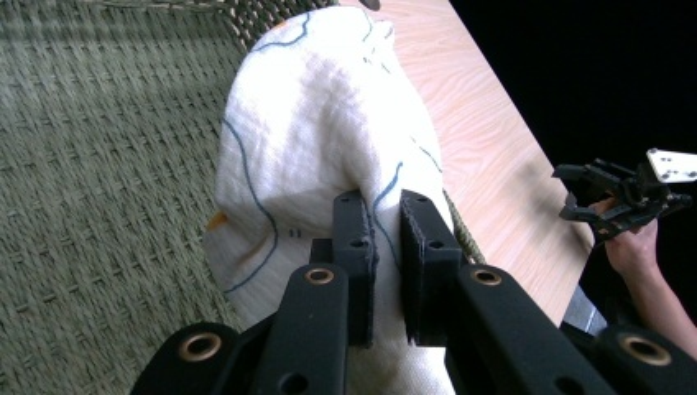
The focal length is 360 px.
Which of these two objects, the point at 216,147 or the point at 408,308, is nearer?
the point at 408,308

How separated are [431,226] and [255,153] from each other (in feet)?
0.202

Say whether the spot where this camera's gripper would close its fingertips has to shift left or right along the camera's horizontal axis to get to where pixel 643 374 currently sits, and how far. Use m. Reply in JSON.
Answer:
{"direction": "right", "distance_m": 0.031}

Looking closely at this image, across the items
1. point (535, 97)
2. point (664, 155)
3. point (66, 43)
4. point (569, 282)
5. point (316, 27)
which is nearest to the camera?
point (316, 27)

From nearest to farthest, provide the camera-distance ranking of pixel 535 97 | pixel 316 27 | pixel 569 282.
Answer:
pixel 316 27 → pixel 569 282 → pixel 535 97

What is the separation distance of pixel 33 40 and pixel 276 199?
0.764 feet

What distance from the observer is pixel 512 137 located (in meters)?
0.596

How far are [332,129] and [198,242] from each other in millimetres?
165

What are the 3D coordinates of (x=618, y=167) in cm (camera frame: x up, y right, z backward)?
(4.5, 39.5, -51.8)

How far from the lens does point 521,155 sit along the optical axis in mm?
588

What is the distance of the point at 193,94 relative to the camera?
0.277m

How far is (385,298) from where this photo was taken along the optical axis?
0.090 metres

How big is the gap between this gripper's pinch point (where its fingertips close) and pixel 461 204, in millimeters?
349

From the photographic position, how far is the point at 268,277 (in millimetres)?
123

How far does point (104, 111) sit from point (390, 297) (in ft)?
0.785

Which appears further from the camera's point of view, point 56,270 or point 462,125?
point 462,125

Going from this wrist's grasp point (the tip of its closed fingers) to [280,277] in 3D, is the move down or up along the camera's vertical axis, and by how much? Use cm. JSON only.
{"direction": "down", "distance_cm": 2.0}

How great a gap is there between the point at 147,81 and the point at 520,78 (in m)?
0.759

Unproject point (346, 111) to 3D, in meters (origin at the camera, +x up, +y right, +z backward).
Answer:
(0.026, -0.001, -0.109)

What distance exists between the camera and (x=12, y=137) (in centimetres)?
20.2

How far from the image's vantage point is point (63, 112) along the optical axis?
0.221 meters

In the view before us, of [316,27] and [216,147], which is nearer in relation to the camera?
[316,27]

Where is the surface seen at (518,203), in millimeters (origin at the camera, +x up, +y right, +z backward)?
(-8, 250, -523)

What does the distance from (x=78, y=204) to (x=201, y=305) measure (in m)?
0.093

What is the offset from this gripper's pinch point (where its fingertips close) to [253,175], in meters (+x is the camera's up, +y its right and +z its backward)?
(0.015, -0.040, -0.001)

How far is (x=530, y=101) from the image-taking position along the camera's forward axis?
777 mm

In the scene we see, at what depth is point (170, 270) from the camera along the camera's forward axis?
0.726ft
